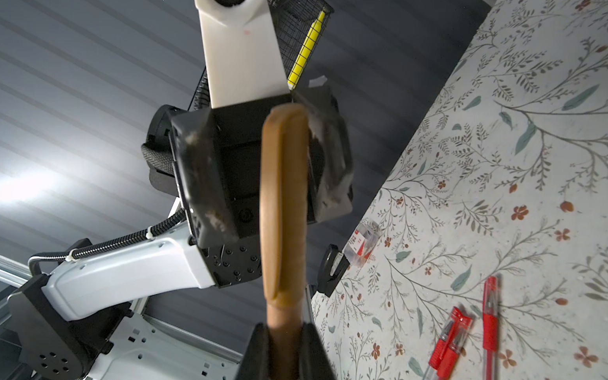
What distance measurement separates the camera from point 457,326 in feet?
0.940

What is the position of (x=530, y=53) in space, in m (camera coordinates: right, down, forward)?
(0.300, -0.169, 0.370)

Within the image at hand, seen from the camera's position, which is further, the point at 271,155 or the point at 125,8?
the point at 125,8

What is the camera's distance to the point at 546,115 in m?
0.310

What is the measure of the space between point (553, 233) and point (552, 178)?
0.056 meters

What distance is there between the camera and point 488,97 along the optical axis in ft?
1.319

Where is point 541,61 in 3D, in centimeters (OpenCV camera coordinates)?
(29.5, -15.0, 34.8)

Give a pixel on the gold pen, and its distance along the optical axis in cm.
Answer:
(281, 349), 8.2 cm

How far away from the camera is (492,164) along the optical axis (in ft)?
1.129

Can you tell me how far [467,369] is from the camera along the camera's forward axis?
26.6cm

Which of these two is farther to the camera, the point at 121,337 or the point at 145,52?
the point at 145,52

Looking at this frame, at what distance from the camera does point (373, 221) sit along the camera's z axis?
0.535 m

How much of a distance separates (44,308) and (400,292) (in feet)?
1.409

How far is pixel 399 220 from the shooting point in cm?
46.3

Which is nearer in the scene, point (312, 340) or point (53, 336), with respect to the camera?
point (312, 340)

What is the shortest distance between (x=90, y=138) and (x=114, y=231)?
0.206 m

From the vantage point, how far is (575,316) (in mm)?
217

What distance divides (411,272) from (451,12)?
0.487 metres
